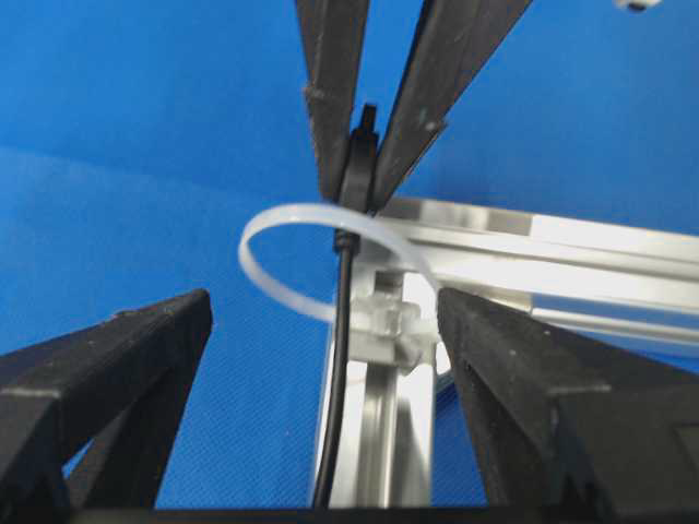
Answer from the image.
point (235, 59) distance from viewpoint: 279 mm
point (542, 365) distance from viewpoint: 94 mm
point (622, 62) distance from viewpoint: 289 mm
